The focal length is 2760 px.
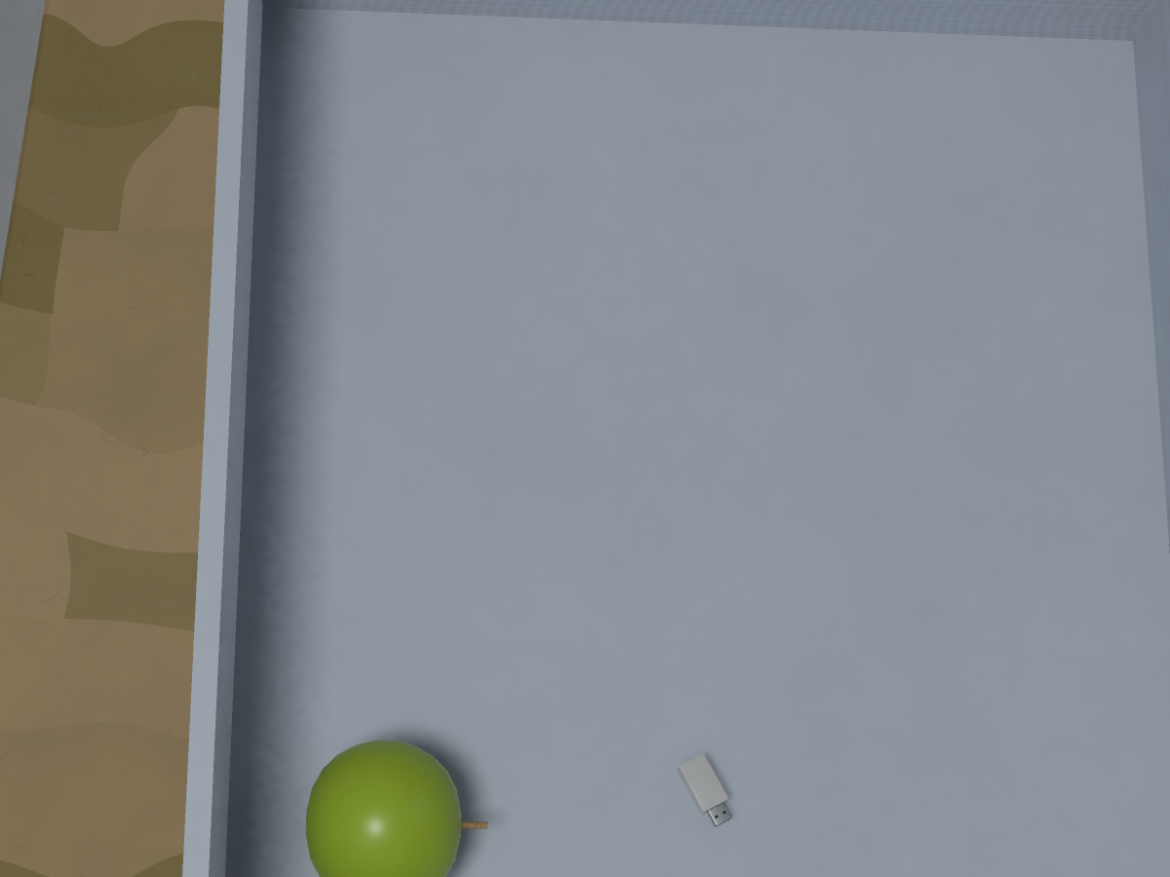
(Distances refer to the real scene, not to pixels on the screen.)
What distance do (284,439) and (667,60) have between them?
0.784 feet

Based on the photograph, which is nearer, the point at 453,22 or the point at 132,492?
the point at 132,492

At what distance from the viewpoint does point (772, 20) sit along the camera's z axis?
47.35 inches

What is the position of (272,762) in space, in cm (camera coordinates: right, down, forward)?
(-12.3, 12.7, 108.4)

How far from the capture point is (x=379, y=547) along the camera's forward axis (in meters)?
1.116

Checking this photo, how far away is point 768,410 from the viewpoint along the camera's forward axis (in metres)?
1.149

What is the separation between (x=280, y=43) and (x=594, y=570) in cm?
26.9

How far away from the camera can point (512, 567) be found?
44.02 inches

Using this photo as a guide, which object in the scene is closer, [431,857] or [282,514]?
[431,857]

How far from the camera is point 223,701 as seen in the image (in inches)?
40.20

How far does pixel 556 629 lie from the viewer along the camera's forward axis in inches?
43.74

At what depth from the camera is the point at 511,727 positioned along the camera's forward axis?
1096mm

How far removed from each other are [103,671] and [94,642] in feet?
0.042

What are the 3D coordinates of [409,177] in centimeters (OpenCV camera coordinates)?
(-7.4, -11.0, 117.0)

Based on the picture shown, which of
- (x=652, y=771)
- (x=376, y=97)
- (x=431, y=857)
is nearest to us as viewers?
(x=431, y=857)

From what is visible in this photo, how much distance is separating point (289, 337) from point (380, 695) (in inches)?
6.16

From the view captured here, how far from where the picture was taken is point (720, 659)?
111.3cm

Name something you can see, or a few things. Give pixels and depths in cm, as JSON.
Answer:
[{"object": "plug", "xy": [706, 789], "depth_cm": 108.7}]
